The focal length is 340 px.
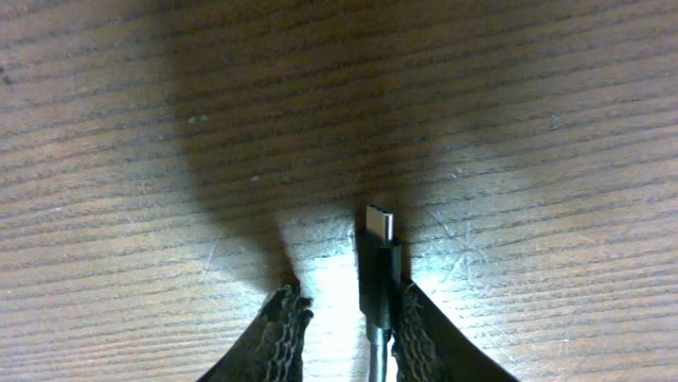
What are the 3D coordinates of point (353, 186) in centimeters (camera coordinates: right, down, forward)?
(0.4, -0.1, 7.9)

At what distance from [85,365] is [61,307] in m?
0.027

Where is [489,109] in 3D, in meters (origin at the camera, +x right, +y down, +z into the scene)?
(0.032, -0.016, 0.071)

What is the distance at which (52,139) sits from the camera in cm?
7.5

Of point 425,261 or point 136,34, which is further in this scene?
point 425,261

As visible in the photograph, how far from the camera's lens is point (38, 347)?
10.7cm

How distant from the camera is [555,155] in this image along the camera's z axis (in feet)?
0.248

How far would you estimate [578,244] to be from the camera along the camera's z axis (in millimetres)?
87

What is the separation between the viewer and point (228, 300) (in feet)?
0.317

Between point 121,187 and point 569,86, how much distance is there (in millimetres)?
100

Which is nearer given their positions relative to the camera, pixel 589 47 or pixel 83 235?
pixel 589 47

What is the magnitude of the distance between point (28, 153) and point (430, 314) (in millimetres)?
96

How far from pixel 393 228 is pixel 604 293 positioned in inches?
2.55

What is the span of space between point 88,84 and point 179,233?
38 millimetres

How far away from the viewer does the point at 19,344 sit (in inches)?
4.18

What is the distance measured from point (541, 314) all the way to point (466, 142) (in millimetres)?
61

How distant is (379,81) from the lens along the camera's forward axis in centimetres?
6.8

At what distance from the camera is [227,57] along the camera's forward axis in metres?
0.067

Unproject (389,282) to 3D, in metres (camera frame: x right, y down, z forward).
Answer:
(0.013, 0.023, 0.086)

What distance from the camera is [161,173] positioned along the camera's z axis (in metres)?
0.079

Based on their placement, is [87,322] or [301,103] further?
[87,322]
